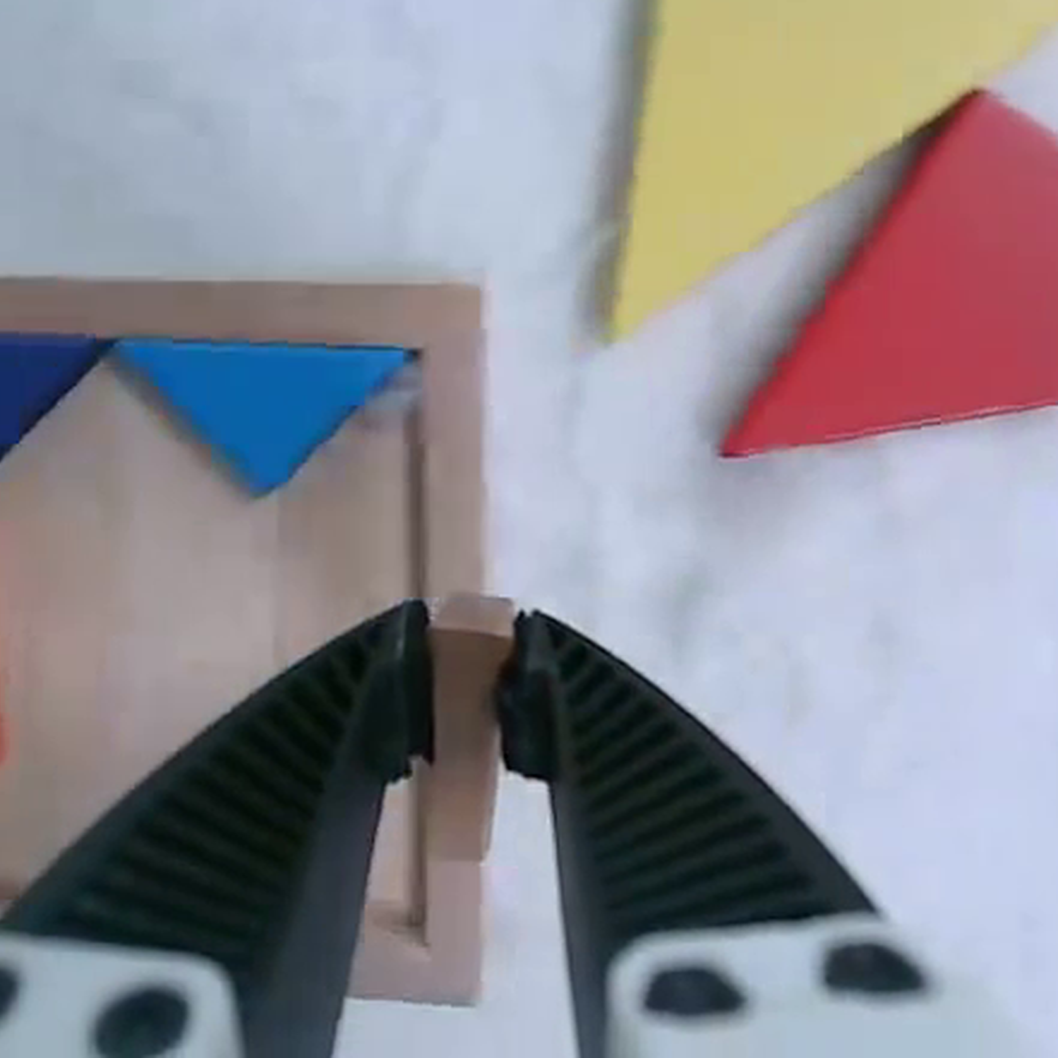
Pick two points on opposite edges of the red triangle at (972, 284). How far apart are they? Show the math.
Physical size ≈ 4.6 cm
Edge pixels: (946, 122), (993, 413)
Size in pixels = √((993 − 946)² + (413 − 122)²) = 295 px
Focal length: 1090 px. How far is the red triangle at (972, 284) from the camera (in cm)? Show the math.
Distance from the camera = focal length × physical size ÷ size in pixels = 1090 × 4.6 ÷ 295 = 17.0 cm
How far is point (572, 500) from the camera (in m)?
0.187
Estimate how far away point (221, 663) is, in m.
0.194
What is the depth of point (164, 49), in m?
0.186
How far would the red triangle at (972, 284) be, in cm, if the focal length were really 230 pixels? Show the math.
Distance from the camera = focal length × physical size ÷ size in pixels = 230 × 4.6 ÷ 295 = 3.6 cm
